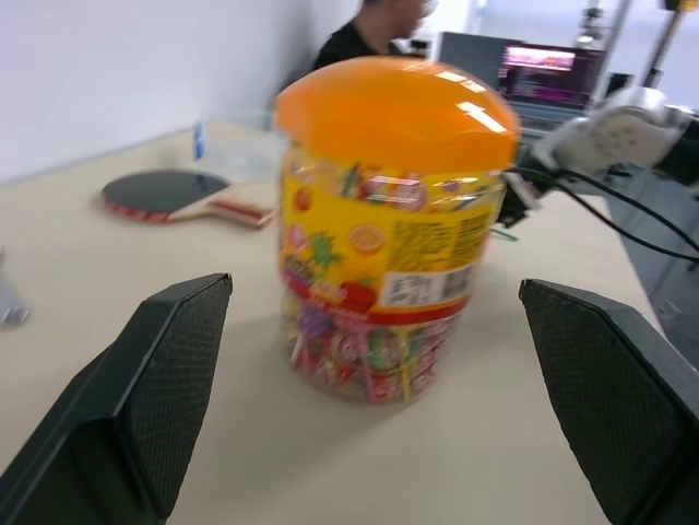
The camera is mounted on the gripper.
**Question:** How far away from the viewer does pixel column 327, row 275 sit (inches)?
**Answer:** 9.2in

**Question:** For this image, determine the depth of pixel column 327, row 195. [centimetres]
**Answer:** 21.8cm

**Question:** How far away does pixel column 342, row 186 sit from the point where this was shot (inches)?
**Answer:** 8.5in

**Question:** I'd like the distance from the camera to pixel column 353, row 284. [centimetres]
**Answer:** 23.1cm

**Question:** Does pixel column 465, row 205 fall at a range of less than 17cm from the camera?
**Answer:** no

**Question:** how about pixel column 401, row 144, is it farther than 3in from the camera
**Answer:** yes

